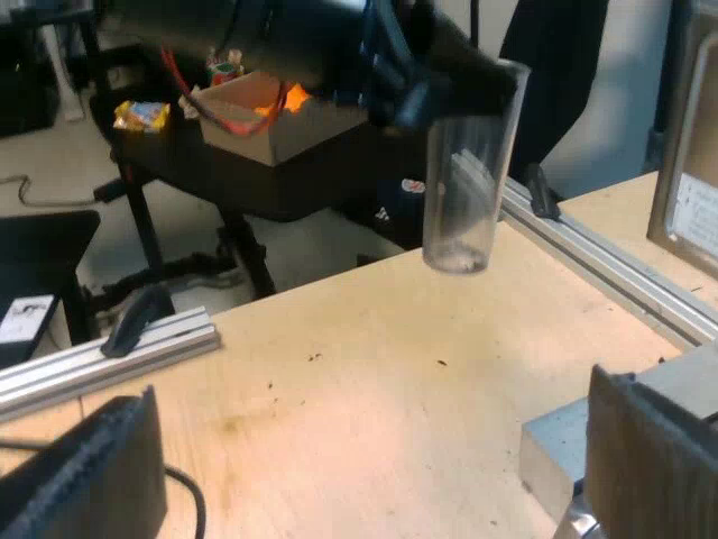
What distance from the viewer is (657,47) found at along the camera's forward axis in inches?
57.63

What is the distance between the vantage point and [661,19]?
4.702 feet

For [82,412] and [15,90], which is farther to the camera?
[15,90]

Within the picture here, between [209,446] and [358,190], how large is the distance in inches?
20.88

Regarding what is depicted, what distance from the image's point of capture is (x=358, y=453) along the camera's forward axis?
0.491 metres

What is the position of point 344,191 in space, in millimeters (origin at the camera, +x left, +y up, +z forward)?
(34, 127, 967)

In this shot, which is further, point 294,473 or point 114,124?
point 114,124

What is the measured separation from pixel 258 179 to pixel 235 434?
0.565 meters

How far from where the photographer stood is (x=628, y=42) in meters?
1.480

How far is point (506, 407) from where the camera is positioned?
51.4cm

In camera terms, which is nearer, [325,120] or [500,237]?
[500,237]

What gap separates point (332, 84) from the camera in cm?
30.3

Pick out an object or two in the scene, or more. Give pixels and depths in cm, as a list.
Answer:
- wooden worktop (337, 382): 55.1 cm

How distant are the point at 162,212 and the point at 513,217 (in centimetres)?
175.4

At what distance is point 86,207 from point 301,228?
2.861ft

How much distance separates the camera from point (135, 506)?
3.75 inches

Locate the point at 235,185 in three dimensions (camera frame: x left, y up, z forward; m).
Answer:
(0.195, 0.139, 1.000)

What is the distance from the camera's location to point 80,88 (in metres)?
3.142
